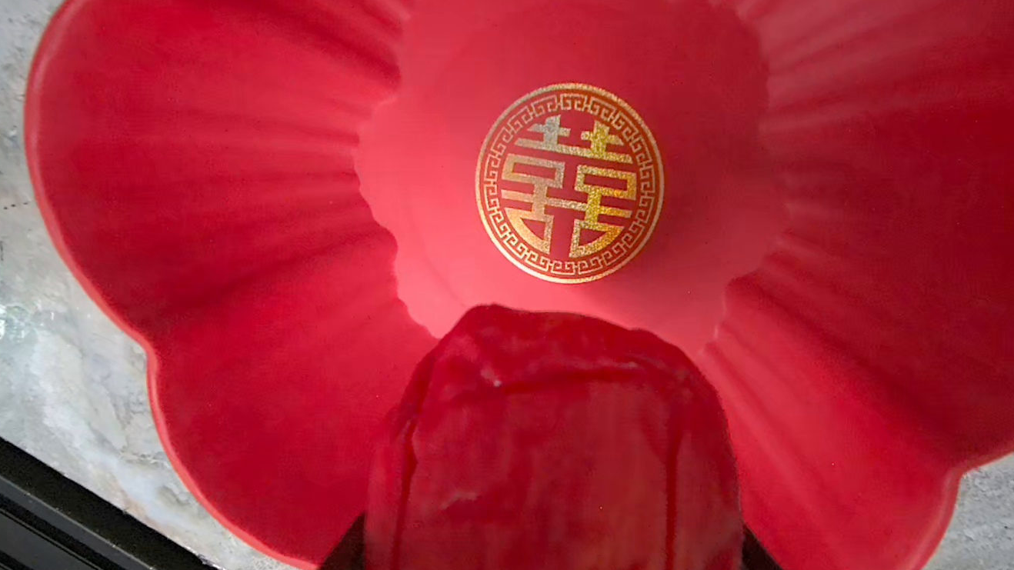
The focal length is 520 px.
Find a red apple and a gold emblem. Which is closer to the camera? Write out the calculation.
Red apple: at (553, 495), depth ~ 6.4 cm
Gold emblem: at (569, 182), depth ~ 17.0 cm
Comparison: 6.4 < 17.0
Answer: red apple
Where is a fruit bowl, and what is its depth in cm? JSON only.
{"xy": [232, 173], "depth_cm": 15.1}
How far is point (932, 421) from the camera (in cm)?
13.6
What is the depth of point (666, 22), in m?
0.155
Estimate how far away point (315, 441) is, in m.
0.161
